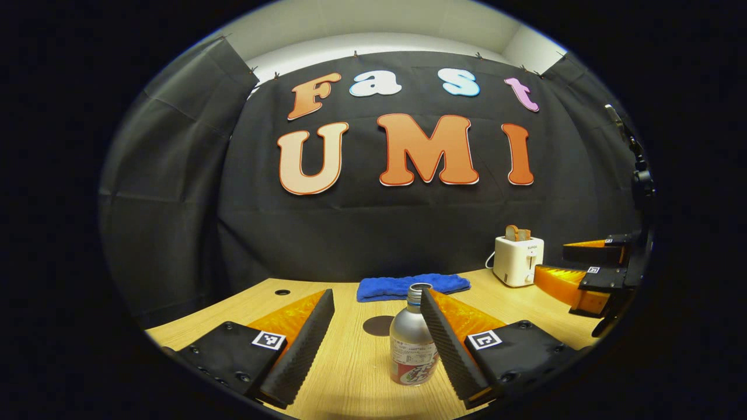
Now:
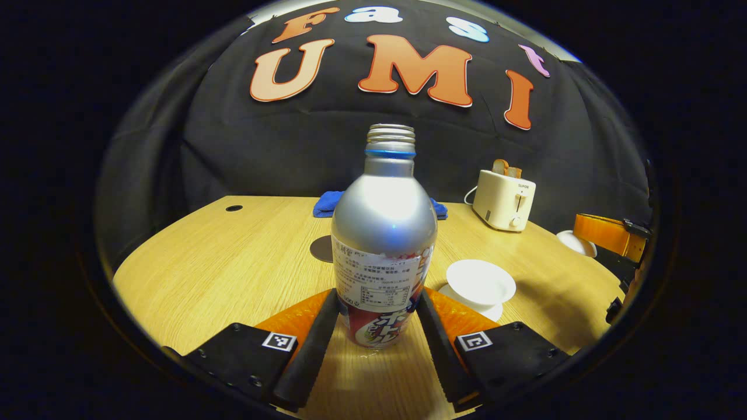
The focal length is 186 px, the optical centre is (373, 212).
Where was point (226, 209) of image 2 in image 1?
[275, 292]
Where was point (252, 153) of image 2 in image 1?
[292, 242]
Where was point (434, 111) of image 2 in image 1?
[447, 194]
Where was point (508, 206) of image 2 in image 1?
[521, 266]
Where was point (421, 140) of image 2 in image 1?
[440, 223]
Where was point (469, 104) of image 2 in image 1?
[476, 179]
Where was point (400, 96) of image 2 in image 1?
[416, 186]
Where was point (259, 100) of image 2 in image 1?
[292, 192]
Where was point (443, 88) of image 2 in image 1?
[451, 168]
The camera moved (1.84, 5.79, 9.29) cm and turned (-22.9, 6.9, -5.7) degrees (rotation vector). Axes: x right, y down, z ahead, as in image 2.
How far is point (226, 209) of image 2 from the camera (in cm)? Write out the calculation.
Match in image 1: (275, 292)
Lens distortion: too large to triangulate
Estimated depth: about 38.9 cm
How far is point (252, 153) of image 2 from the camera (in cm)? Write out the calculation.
Match in image 1: (292, 242)
Lens distortion: too large to triangulate
Estimated depth: about 44.1 cm
